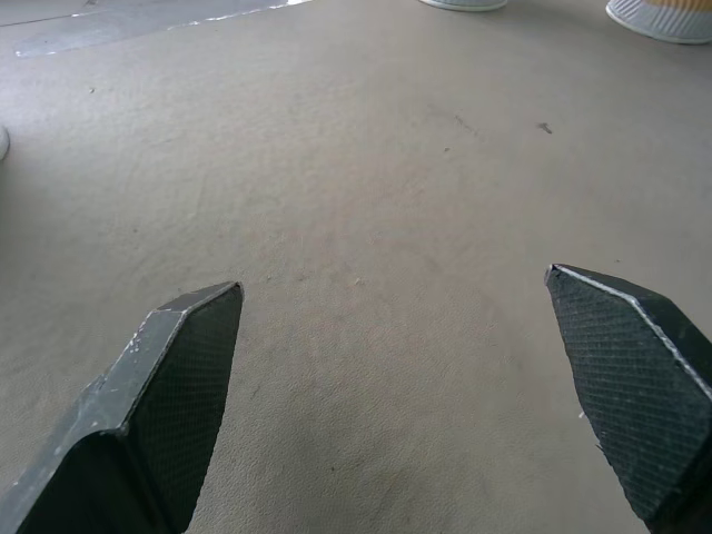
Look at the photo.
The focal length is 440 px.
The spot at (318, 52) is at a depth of 22 cm.
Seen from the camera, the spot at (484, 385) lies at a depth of 11 cm.
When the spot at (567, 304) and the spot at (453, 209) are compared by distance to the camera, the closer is the spot at (567, 304).
